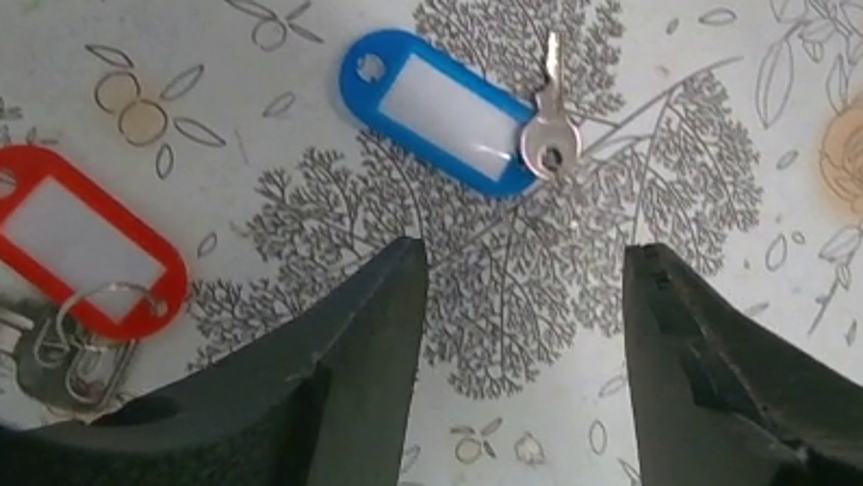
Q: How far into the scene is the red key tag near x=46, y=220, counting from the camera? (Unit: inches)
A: 6.6 inches
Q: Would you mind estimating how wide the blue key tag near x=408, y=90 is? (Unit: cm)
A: 2.2 centimetres
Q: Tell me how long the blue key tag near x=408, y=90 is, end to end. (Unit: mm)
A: 44 millimetres
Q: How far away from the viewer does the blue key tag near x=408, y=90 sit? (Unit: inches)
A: 7.1 inches
